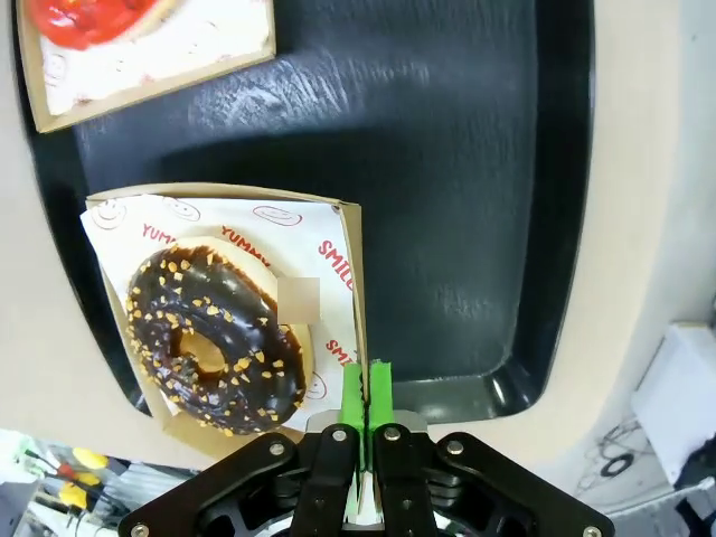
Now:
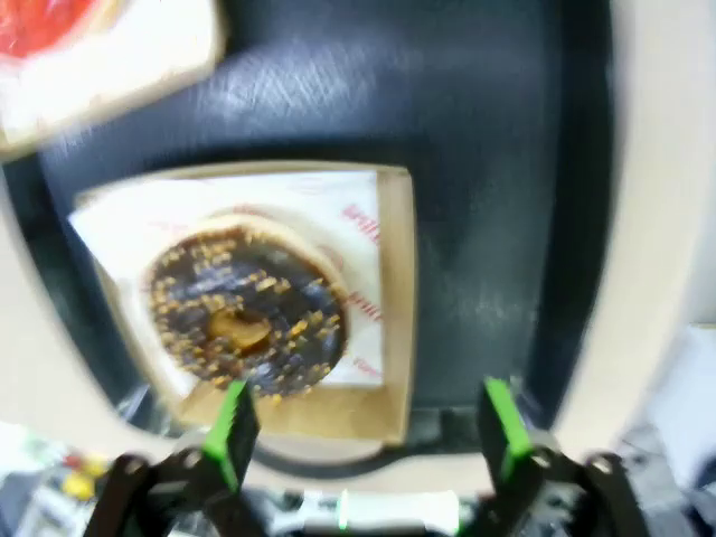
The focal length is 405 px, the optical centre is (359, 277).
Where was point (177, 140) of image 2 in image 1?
[211, 133]
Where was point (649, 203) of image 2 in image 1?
[618, 187]
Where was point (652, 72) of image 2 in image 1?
[617, 75]
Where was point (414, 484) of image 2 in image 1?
hidden
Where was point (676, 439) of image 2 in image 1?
[660, 435]
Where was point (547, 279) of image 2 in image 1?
[533, 254]
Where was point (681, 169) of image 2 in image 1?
[645, 157]
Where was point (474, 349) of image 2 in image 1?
[471, 322]
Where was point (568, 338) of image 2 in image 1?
[555, 305]
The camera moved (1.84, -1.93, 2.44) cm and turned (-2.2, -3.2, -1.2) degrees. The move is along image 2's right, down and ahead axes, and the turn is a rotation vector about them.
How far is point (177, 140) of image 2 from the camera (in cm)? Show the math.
Match in image 1: (211, 133)
Lens distortion: too large to triangulate
Depth by eye ≈ 15.8 cm
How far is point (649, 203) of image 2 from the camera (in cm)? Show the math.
Match in image 1: (618, 187)
Lens distortion: too large to triangulate
Depth by eye ≈ 16.0 cm
